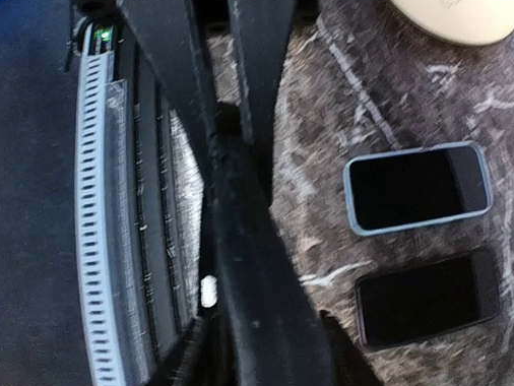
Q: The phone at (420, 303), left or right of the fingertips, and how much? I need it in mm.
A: right by 147 millimetres
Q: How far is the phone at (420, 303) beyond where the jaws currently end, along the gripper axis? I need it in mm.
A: roughly 136 millimetres
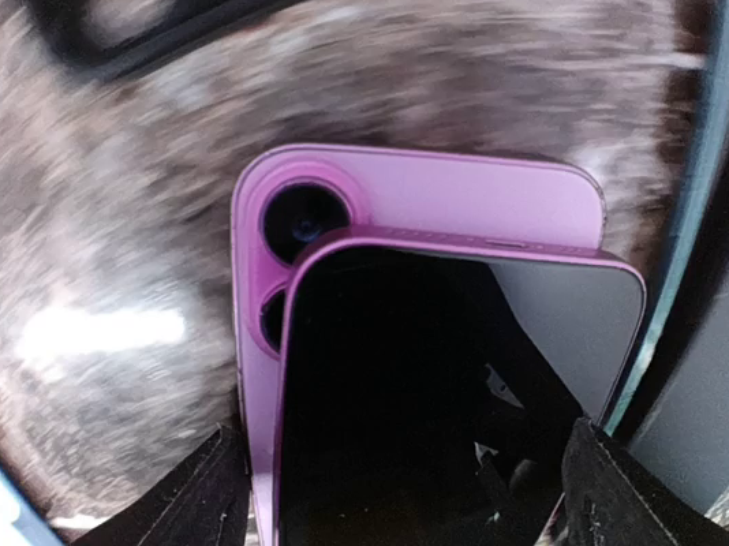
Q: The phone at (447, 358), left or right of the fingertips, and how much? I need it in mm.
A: right by 7 millimetres
